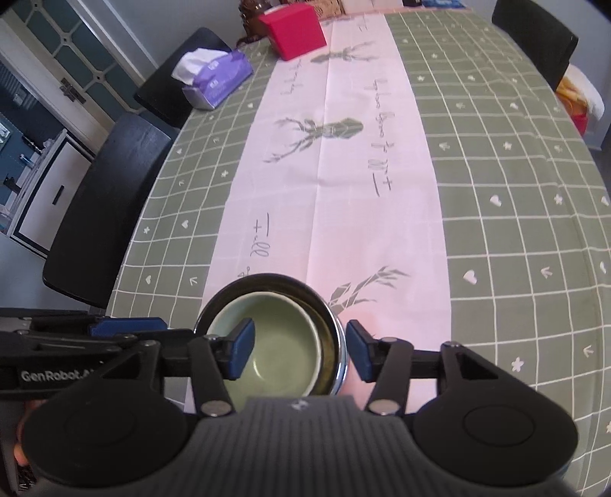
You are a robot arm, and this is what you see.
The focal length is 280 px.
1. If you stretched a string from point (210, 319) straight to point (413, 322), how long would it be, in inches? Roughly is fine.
Around 8 inches, point to point.
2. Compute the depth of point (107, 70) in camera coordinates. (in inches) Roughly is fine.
Estimated at 41 inches.
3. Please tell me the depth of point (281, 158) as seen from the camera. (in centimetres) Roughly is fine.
The camera is 42 centimetres from point (281, 158).
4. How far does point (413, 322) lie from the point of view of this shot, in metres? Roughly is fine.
I'd estimate 0.26 metres.
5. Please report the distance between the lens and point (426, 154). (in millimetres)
Somewhere near 341 millimetres.
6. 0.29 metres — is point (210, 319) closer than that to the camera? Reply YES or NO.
YES
